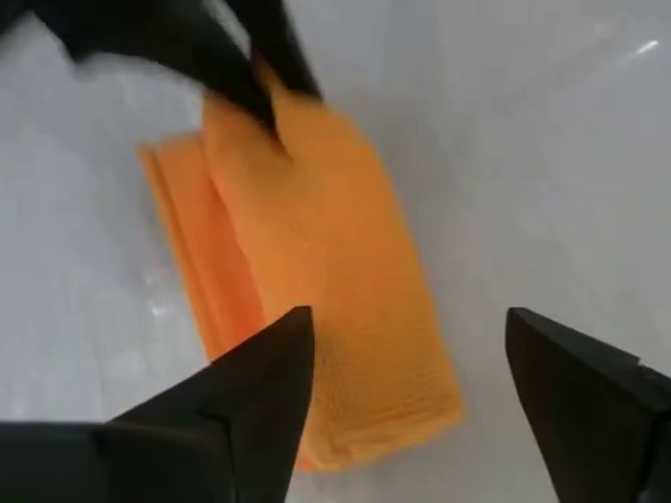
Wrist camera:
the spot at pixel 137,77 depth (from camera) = 243 millimeters
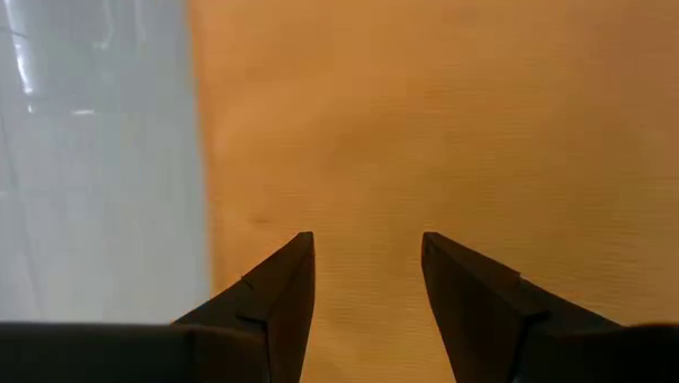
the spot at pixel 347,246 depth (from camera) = 132 millimeters
